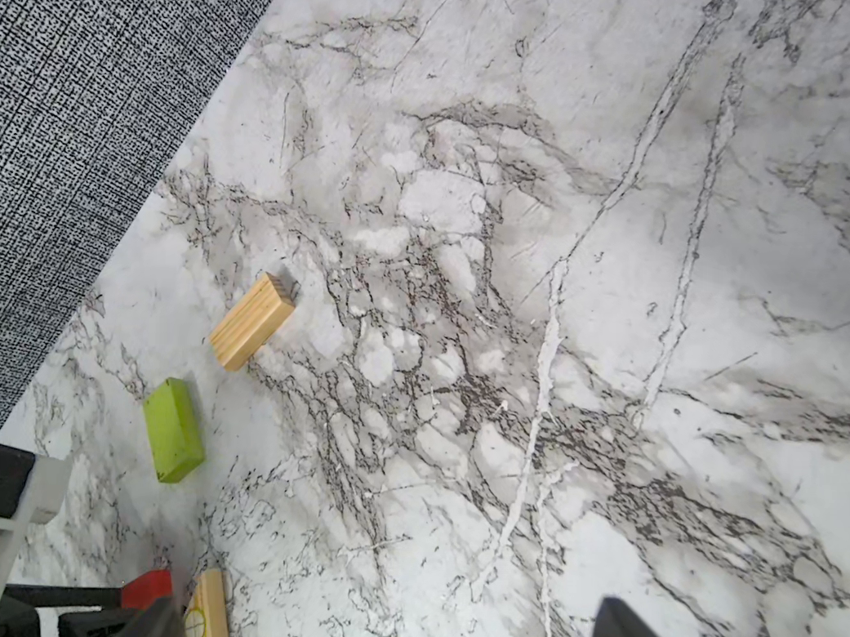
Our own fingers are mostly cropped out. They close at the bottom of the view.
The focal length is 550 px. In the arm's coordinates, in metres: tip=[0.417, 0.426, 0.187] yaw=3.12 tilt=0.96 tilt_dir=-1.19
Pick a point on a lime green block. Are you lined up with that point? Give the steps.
Lime green block: pixel (170, 412)
Spot straight below the gripper: (581, 585)
Error right in the picture ≈ -0.254 m
Error up in the picture ≈ 0.098 m
Picture right, in the arm's axes = (cos(yaw), sin(yaw)) = (cos(3.12), sin(3.12)) = (-1.000, 0.022)
Picture up, in the arm's axes = (-sin(yaw), cos(yaw)) = (-0.022, -1.000)
Move = error right × picture right + error up × picture up = -0.254 × (-1.000, 0.022) + 0.098 × (-0.022, -1.000) = (0.252, -0.104) m
Target = tip + move = (0.417, 0.426) + (0.252, -0.104) = (0.669, 0.322) m
Length of the move = √(0.252² + (-0.104)²) = 0.273 m
Lined up (within 0.02 m)? 0.273 ≥ 0.02, so no
